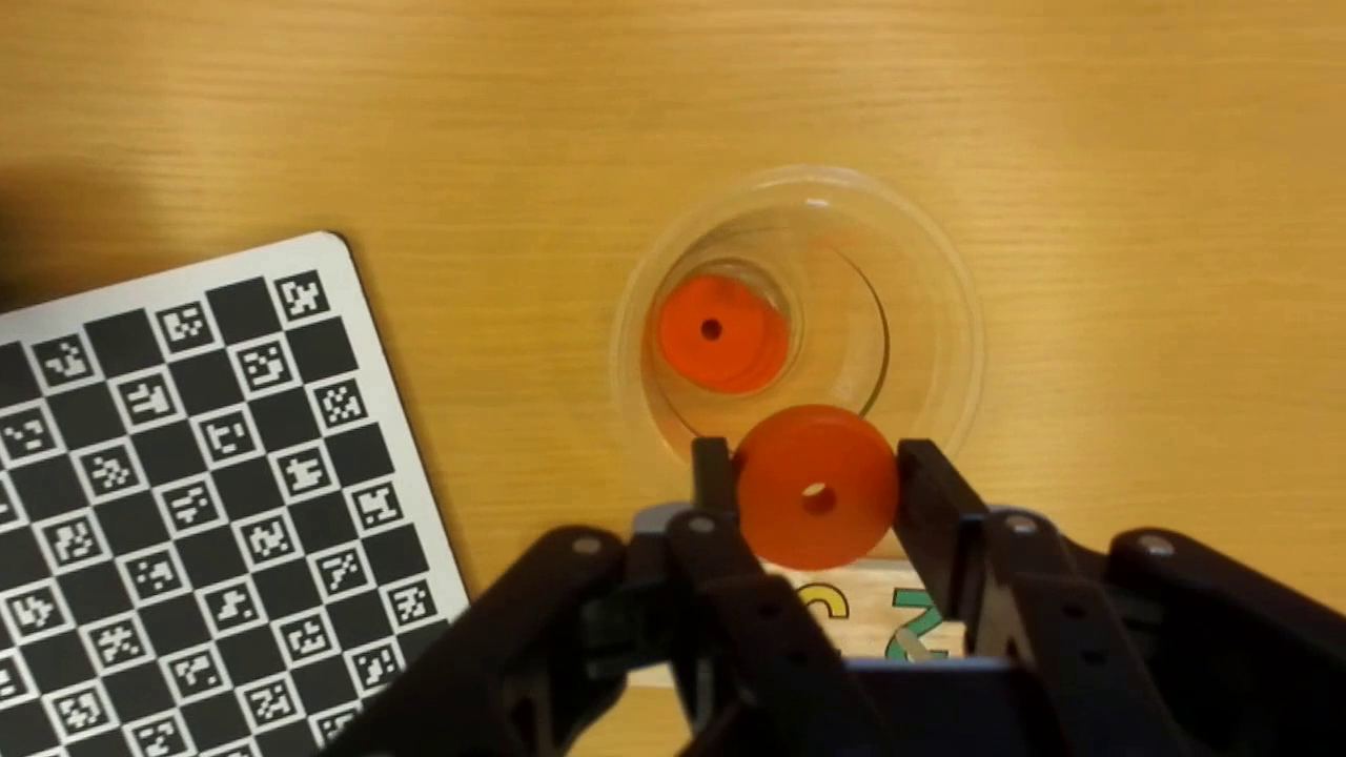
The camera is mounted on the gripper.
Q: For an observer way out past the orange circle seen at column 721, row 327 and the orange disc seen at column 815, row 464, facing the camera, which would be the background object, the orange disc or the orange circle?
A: The orange disc
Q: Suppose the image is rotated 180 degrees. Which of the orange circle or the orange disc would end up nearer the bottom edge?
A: The orange circle
